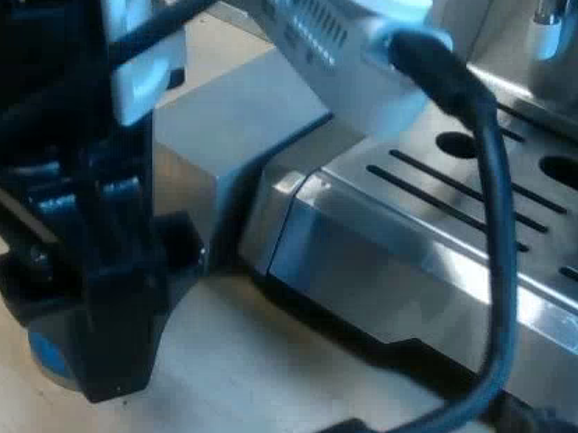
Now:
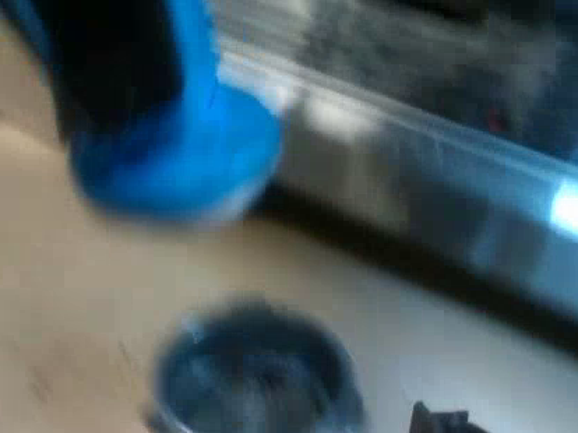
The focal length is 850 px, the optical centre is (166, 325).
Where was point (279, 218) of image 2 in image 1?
[437, 380]
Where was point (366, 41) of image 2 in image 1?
[561, 212]
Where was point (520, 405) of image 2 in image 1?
out of view
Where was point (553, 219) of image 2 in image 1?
out of view
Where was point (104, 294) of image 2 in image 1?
out of view
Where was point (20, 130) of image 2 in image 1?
hidden
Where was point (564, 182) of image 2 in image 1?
out of view
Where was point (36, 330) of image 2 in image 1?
out of view
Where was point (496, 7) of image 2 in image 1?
out of view
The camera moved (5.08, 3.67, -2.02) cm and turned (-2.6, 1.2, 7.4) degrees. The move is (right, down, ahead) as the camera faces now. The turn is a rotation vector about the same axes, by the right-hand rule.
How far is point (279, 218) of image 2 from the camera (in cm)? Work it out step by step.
In image 1: (437, 380)
Lens distortion: small
With the camera's turn undone = (437, 380) rotated by (2.6, -1.2, -7.4) degrees = (420, 307)
Disparity in x = 420 − 279 = 141 px
Pixels from centre = 420 − 166 = 254 px
Depth = (focal length × move right − pixels from centre × move ahead) ÷ disparity = (850 × 5.08 − 254 × (-2.02)) ÷ 141 = (4318 − (-513.08)) ÷ 141 = 4831.08 ÷ 141 = 34.3 cm
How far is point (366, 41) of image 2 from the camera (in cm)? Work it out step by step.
In image 1: (561, 212)
Lens distortion: small
With the camera's turn undone = (561, 212) rotated by (2.6, -1.2, -7.4) degrees = (523, 125)
Disparity in x = 523 − 366 = 157 px
Pixels from centre = 523 − 166 = 357 px
Depth = (focal length × move right − pixels from centre × move ahead) ÷ disparity = (850 × 5.08 − 357 × (-2.02)) ÷ 157 = (4318 − (-721.14)) ÷ 157 = 5039.14 ÷ 157 = 32.1 cm
